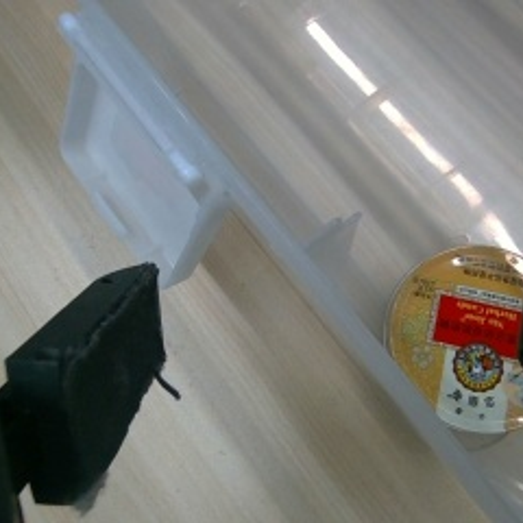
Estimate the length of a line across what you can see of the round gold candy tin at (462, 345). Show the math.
Real size ≈ 6.5 cm
Endpoints: (452, 250), (472, 429)
Size in the image = √((472 − 452)² + (429 − 250)²) = 180 px
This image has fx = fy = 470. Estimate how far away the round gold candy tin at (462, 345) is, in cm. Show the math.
Distance from the camera = focal length × real size ÷ size in the image = 470 × 6.5 ÷ 180 = 17.0 cm
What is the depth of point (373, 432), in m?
0.190
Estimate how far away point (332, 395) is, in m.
0.194
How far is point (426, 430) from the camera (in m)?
0.188
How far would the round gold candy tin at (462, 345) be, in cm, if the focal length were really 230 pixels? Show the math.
Distance from the camera = focal length × real size ÷ size in the image = 230 × 6.5 ÷ 180 = 8.3 cm
